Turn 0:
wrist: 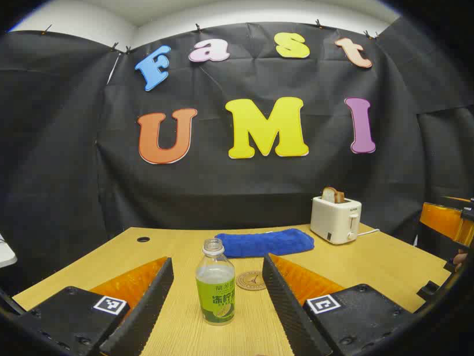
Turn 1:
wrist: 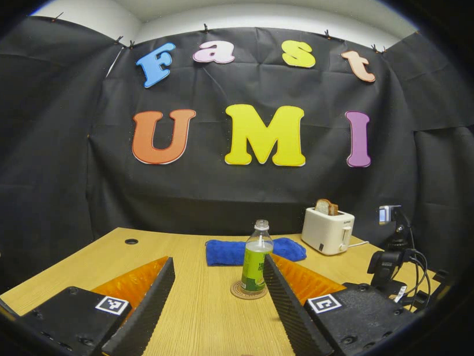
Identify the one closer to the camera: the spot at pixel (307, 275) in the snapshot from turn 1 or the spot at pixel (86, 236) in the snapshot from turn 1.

The spot at pixel (307, 275) in the snapshot from turn 1

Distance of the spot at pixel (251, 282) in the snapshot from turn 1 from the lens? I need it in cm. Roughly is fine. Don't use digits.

Thirty-three centimetres

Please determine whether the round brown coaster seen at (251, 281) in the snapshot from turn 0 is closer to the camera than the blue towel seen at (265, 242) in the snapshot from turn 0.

Yes

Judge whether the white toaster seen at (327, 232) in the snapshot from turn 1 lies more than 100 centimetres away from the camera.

No

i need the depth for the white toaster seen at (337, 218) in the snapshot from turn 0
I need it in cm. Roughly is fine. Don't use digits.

Fifty-three centimetres

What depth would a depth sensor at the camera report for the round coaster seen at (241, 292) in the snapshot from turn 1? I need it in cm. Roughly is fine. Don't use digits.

Thirty-four centimetres

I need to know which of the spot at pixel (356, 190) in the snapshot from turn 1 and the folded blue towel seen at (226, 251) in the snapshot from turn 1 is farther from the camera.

The spot at pixel (356, 190) in the snapshot from turn 1

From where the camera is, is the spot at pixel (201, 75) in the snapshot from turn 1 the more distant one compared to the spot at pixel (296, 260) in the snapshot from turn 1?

Yes

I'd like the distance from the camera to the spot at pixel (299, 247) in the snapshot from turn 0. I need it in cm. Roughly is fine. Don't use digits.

Fifty-three centimetres

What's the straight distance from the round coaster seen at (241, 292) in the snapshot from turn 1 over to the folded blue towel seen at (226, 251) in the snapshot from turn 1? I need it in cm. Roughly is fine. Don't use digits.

Twenty-one centimetres

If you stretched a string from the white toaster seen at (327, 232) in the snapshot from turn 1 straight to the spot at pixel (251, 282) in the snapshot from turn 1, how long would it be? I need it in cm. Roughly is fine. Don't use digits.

Thirty-five centimetres

